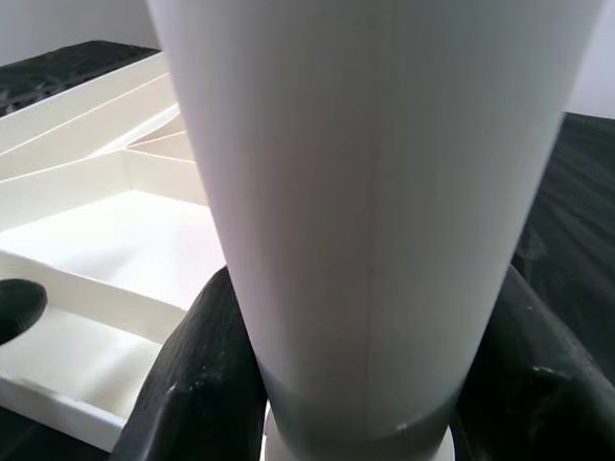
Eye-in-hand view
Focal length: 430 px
<question>How distant is pixel <175, 163> from pixel <20, 123> (centimeters)? No need to be exact. Say it as you would aloud.</question>
<answer>Thirteen centimetres.</answer>
<question>Who's closer to the camera, pixel <86, 387> or pixel <175, 163>?</question>
<answer>Pixel <86, 387>.</answer>
<question>Camera-to-pixel <607, 201> range (centimeters)? No need to be exact. Say it as you would aloud.</question>
<answer>Thirty-two centimetres.</answer>
<question>From the camera's point of view, which is nearer: pixel <191, 363> or pixel <16, 135>?</question>
<answer>Pixel <191, 363>.</answer>
<question>How much distance separates the camera from pixel <20, 123> (centimeters)? No need to be exact. Say it as you would aloud.</question>
<answer>Thirty-two centimetres.</answer>
<question>Give me the range from the camera to pixel <351, 432>. Answer in centimeters. No need to be exact. Say it as you would aloud.</question>
<answer>Six centimetres.</answer>
